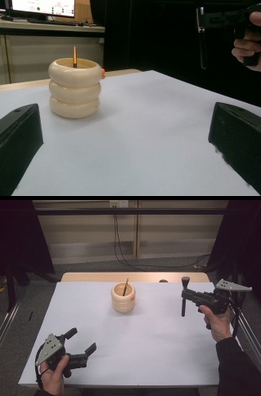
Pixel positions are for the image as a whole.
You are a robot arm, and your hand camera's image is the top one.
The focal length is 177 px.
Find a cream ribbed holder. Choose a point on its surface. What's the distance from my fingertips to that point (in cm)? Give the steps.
Where the fingertips would meet: at (122, 109), depth ≈ 11.4 cm
Cream ribbed holder: at (74, 89), depth ≈ 31.4 cm
Forward = object depth − fingertip depth = 31.4 − 11.4 = 20.0 cm
Right of the fingertips ≈ -6.8 cm
Down from the fingertips ≈ -2.3 cm
Straight-line distance = √(forward² + right² + down²) = √(20.0² + (-6.8)² + (-2.3)²) = 21.2 cm
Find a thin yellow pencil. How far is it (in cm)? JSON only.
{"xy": [74, 55], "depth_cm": 36.5}
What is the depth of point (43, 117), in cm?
33.8
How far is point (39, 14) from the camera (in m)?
1.659
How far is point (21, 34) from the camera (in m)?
1.021
